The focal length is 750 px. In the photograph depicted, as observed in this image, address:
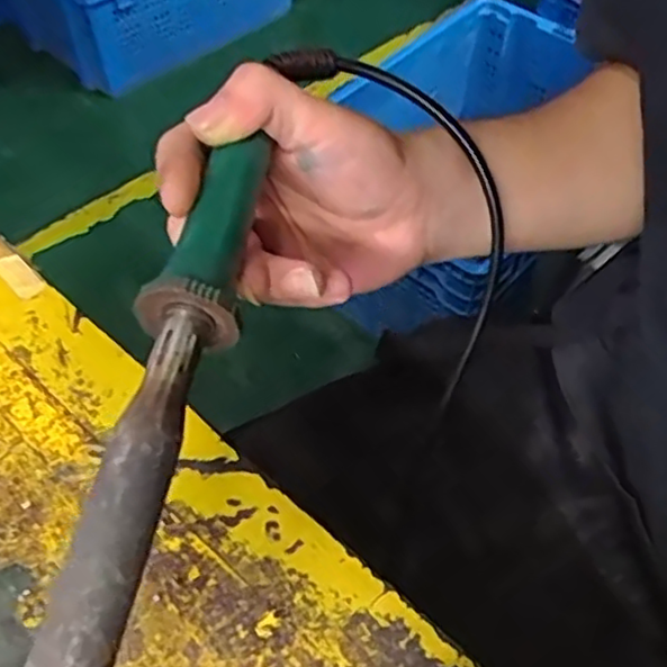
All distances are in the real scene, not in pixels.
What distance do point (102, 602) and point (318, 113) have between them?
0.623ft

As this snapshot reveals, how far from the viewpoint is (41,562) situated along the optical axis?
0.264m

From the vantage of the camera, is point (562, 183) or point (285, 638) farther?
point (562, 183)

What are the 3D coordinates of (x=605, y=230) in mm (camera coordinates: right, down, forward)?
(147, -55, 397)

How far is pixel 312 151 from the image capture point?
0.967ft

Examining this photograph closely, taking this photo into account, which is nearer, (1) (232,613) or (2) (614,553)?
(1) (232,613)

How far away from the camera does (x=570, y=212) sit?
1.264 feet

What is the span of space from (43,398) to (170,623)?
0.359ft

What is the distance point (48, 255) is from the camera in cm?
139.0

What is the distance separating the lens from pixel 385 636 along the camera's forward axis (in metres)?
0.242

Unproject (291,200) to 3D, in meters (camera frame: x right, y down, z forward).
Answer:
(-0.017, -0.056, 0.328)

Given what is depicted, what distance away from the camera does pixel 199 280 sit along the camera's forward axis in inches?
9.54

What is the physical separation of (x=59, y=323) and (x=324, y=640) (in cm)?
17.9

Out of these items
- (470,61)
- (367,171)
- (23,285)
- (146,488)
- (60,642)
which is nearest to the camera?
(60,642)

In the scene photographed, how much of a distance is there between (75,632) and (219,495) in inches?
3.86

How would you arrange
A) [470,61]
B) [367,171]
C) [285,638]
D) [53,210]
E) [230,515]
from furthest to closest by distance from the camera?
1. [53,210]
2. [470,61]
3. [367,171]
4. [230,515]
5. [285,638]

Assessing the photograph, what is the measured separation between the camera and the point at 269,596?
25.3cm

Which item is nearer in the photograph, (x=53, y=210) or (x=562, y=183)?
(x=562, y=183)

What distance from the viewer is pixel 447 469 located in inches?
17.94

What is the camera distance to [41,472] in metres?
0.286

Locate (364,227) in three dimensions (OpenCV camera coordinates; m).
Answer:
(0.014, -0.045, 0.326)

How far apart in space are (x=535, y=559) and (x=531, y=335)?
0.143 meters

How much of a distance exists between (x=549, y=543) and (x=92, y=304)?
121.7 centimetres
